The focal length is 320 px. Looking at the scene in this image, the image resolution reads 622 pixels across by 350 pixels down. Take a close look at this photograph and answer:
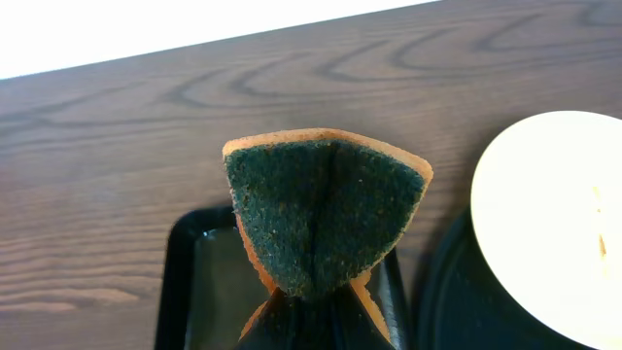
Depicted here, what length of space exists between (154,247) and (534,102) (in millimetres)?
416

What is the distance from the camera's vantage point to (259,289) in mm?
272

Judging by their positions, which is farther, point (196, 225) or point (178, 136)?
point (178, 136)

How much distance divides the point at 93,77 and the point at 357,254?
19.75 inches

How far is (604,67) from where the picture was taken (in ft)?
1.12

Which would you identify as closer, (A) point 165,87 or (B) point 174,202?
(B) point 174,202

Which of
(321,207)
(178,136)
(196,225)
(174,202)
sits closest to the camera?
(321,207)

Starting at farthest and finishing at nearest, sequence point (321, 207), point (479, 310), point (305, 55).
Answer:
point (305, 55), point (479, 310), point (321, 207)

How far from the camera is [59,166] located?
1.202 ft

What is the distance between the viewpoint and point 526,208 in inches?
10.25

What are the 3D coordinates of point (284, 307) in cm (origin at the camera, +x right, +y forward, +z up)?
(-0.6, 7.0, -2.9)

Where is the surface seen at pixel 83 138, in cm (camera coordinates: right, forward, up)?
(-28.3, 38.4, 4.5)

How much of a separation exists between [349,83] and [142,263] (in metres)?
0.29

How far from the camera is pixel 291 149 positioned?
0.08 meters

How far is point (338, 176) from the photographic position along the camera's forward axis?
3.08 inches

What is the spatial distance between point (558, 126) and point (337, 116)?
0.669ft

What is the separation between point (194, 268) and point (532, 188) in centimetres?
30.3

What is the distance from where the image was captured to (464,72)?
36.2cm

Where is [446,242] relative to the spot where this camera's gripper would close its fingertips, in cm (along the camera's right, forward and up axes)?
(11.1, 16.6, -2.2)

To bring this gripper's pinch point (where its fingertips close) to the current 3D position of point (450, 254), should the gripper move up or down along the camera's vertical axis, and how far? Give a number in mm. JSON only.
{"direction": "down", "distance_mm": 31}

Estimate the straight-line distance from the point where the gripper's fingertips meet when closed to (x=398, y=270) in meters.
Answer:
0.19

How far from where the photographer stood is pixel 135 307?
27.9cm

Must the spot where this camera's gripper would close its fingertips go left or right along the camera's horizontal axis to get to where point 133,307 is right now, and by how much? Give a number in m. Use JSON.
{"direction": "left", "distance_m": 0.160}

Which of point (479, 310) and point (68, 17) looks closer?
point (479, 310)

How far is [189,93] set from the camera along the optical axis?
397mm

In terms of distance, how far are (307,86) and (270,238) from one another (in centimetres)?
32.5

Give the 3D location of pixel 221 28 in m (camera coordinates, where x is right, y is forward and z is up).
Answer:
(-0.125, 0.424, 0.198)
